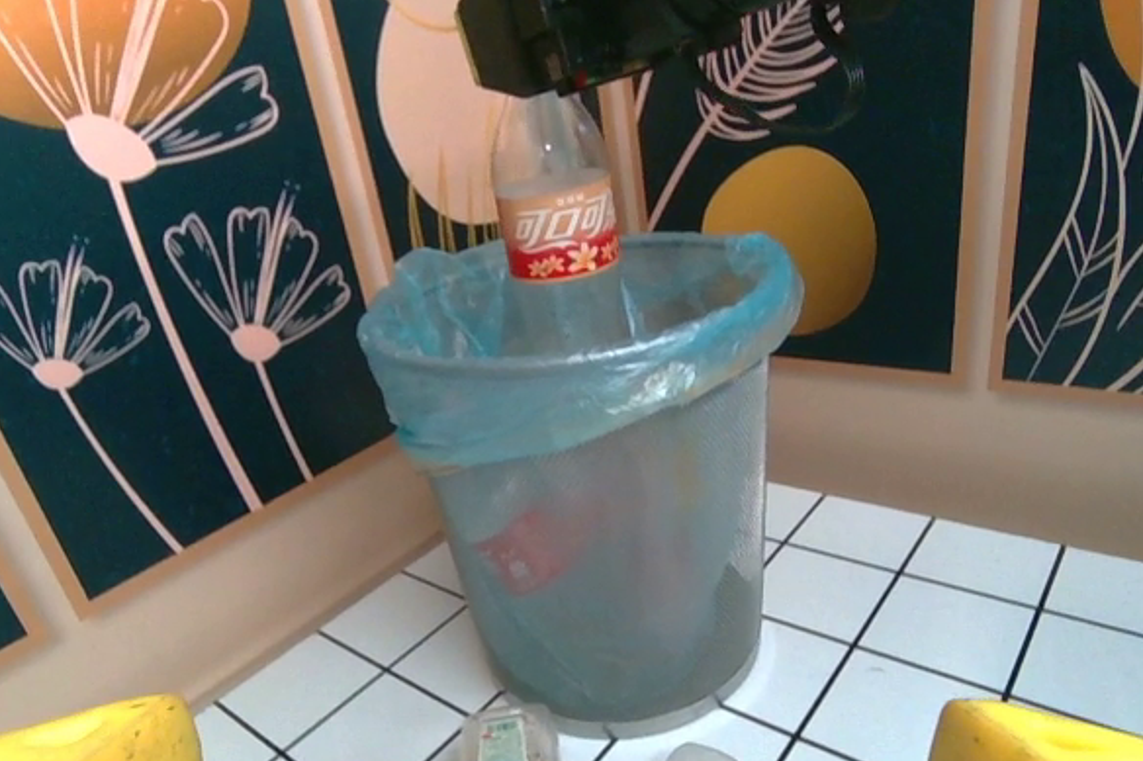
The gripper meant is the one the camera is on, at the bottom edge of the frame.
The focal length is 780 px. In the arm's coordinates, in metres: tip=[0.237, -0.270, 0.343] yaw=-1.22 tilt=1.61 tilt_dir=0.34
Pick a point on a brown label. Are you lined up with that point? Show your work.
Brown label: at (558, 233)
Where the gripper would land if lowered straight down: below the image
Offset right in the image ~ 0.002 m
Offset up in the image ~ 0.310 m
Image right, in the arm's axes = (cos(yaw), sin(yaw)) = (cos(-1.22), sin(-1.22)) = (0.344, -0.939)
Image up, in the arm's axes = (-sin(yaw), cos(yaw)) = (0.939, 0.344)
Move = offset right * image right + offset up * image up = 0.002 * (0.344, -0.939) + 0.310 * (0.939, 0.344) = (0.292, 0.105) m
Goal = tip + move = (0.237, -0.270) + (0.292, 0.105) = (0.529, -0.165) m
Length of the move = sqrt(0.292**2 + 0.105**2) = 0.310 m
Lined up (within 0.02 m)? 0.310 >= 0.02, so no
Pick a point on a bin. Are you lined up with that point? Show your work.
Bin: at (597, 478)
Where the gripper would land if lowered straight down: below the image
Offset right in the image ~ 0.004 m
Offset up in the image ~ 0.299 m
Image right, in the arm's axes = (cos(yaw), sin(yaw)) = (cos(-1.22), sin(-1.22)) = (0.344, -0.939)
Image up, in the arm's axes = (-sin(yaw), cos(yaw)) = (0.939, 0.344)
Move = offset right * image right + offset up * image up = 0.004 * (0.344, -0.939) + 0.299 * (0.939, 0.344) = (0.282, 0.099) m
Goal = tip + move = (0.237, -0.270) + (0.282, 0.099) = (0.519, -0.171) m
Length of the move = sqrt(0.282**2 + 0.099**2) = 0.299 m
Lined up (within 0.02 m)? 0.299 >= 0.02, so no
